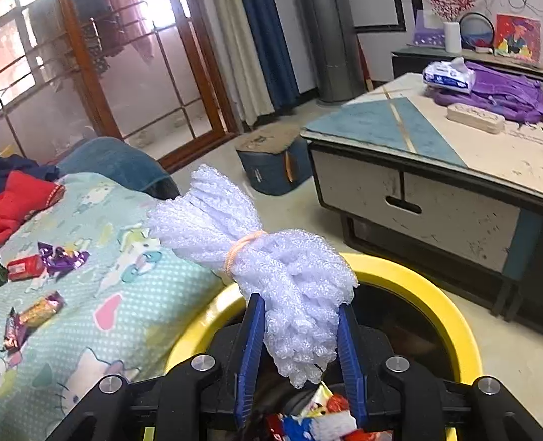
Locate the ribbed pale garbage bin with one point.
Not visible.
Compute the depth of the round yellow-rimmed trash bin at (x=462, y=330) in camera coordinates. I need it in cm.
~20.4 centimetres.
